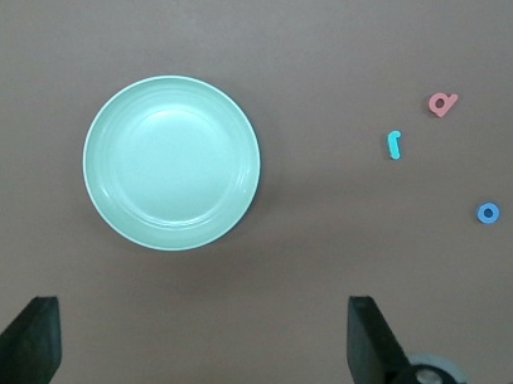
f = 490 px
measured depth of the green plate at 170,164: 56.3 cm
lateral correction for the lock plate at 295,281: no lock plate visible
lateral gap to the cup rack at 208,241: cup rack not visible
